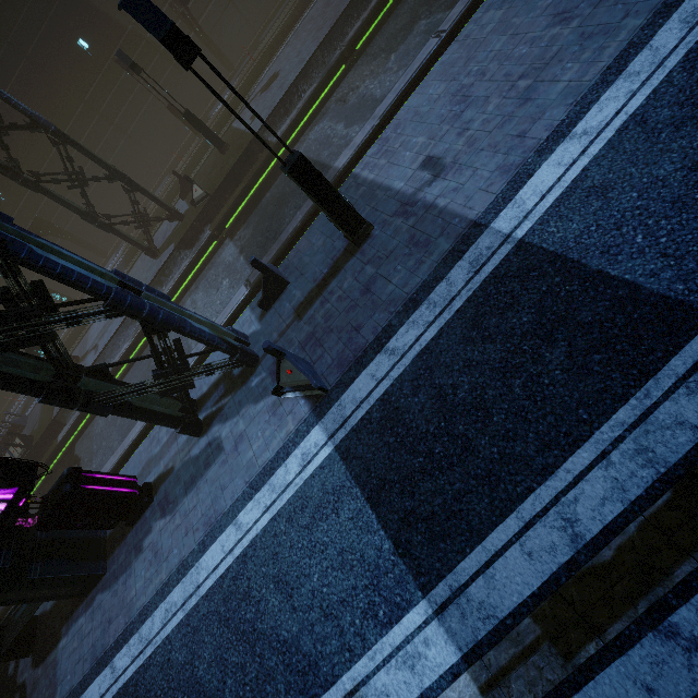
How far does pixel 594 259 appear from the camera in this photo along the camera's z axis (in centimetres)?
512

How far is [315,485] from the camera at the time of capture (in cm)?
667

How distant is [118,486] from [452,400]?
9.22 metres

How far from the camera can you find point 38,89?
2288 cm

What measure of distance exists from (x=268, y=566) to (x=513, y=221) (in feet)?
25.6

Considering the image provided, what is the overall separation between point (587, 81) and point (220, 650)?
12.6 m

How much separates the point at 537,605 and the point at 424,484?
1.90 meters

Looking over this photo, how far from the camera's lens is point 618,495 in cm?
399

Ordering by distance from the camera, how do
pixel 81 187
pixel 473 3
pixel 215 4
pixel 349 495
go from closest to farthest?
1. pixel 349 495
2. pixel 473 3
3. pixel 81 187
4. pixel 215 4

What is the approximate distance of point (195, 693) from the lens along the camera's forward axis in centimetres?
654

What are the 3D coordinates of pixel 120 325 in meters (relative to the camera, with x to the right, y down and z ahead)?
(-12.49, -1.28, 19.08)

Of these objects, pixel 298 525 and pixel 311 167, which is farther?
pixel 311 167

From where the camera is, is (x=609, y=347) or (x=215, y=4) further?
(x=215, y=4)

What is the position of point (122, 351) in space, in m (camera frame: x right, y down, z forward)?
(-11.73, 0.14, 18.09)

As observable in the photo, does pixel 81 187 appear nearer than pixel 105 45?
Yes

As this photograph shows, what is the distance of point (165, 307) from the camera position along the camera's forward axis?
8.24 meters

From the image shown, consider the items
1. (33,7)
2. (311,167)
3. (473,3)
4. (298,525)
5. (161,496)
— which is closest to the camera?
(298,525)

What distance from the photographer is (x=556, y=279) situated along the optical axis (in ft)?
17.6

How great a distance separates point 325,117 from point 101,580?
61.9 ft

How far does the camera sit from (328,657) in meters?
5.29

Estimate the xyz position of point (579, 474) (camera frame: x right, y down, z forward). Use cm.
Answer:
(282, 154, 427)

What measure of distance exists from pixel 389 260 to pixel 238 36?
97.2 feet

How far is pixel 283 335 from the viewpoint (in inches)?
363
